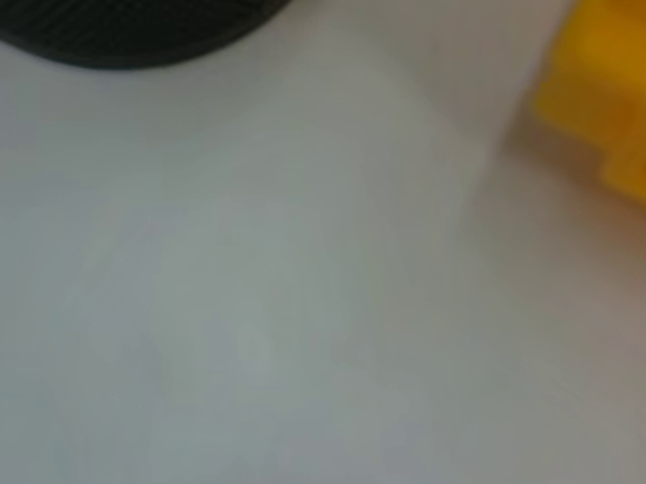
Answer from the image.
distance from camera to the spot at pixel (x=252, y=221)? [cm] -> around 19.4 cm
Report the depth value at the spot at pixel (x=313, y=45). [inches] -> around 8.0 in
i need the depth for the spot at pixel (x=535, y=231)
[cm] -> around 19.7 cm
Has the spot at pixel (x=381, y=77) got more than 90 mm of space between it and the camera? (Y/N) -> Y
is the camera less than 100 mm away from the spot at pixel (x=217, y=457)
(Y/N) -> N
